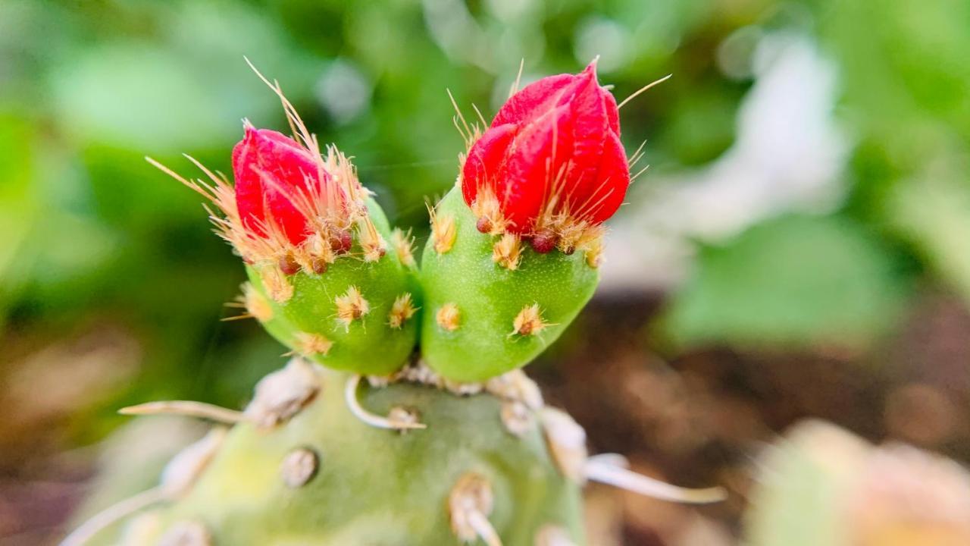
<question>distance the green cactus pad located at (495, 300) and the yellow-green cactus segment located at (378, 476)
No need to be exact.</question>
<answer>They're about 2 cm apart.</answer>
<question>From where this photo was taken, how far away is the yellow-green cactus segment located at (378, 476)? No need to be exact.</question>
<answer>The yellow-green cactus segment located at (378, 476) sits about 10 cm away.</answer>
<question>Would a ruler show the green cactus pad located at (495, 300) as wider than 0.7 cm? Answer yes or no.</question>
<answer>yes</answer>
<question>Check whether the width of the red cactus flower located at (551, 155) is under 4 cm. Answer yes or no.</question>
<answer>yes</answer>
